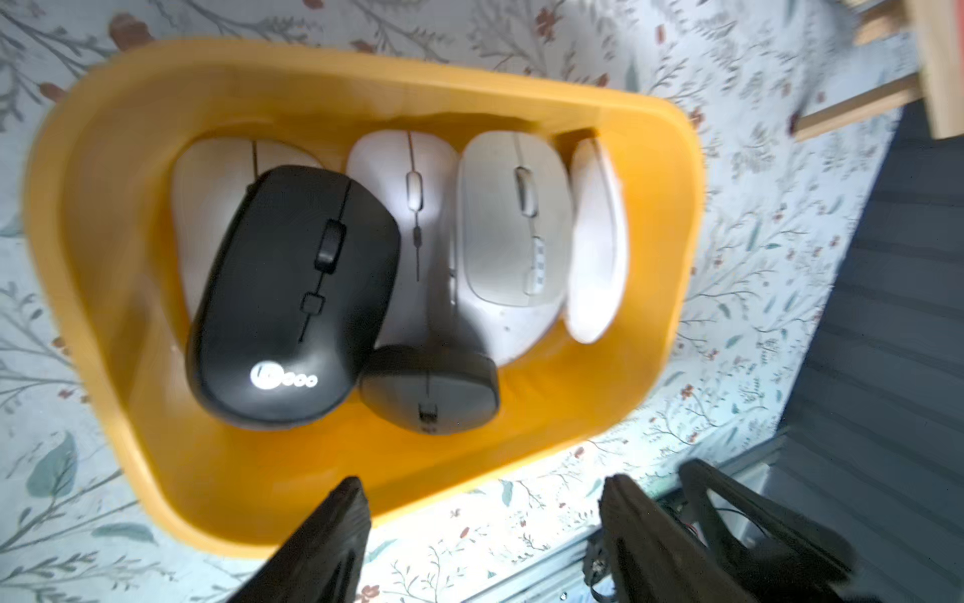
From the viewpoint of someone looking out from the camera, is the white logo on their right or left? Left.
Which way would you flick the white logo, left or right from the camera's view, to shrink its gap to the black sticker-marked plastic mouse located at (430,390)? Right.
